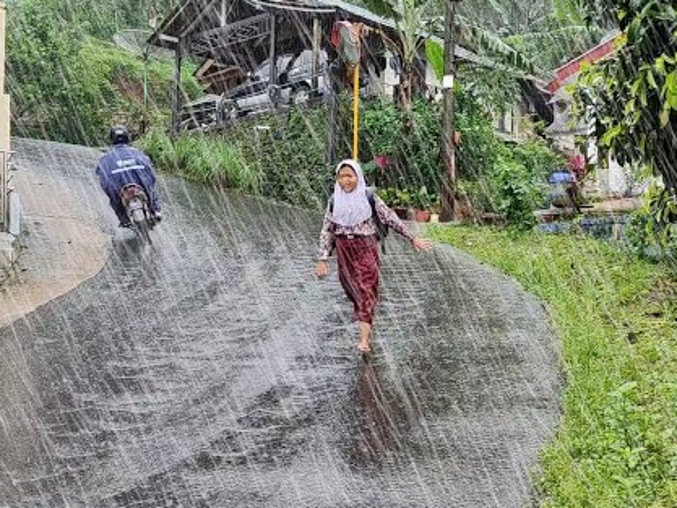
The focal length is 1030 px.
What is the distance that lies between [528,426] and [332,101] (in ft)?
21.1

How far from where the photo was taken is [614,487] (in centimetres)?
384

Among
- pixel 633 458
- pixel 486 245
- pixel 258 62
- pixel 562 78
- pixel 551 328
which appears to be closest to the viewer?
pixel 633 458

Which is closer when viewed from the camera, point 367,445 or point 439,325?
point 367,445

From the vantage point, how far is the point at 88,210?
9041mm

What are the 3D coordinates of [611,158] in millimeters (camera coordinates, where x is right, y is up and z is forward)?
(1913, 673, 7293)

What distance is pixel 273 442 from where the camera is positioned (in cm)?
442

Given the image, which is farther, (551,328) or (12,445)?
(551,328)

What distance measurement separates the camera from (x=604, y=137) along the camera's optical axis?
6.77 m

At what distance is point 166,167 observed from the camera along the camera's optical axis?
10818 mm

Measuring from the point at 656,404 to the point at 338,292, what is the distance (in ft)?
9.22

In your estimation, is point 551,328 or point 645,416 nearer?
point 645,416

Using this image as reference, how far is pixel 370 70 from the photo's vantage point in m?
10.9

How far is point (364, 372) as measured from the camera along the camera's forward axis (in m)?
5.27

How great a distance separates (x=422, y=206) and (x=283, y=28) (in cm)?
530

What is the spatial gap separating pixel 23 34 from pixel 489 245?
465 centimetres

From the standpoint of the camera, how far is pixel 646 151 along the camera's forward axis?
266 inches

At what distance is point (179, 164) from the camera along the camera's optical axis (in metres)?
10.9

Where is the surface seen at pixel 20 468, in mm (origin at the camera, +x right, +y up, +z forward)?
(-1319, -889, 4218)

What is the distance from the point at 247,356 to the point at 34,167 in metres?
4.32

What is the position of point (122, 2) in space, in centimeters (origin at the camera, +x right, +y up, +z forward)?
(-242, 282, 1137)

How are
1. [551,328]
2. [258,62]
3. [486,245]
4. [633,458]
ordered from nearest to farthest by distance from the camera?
1. [633,458]
2. [551,328]
3. [486,245]
4. [258,62]

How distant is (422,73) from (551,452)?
23.0 feet
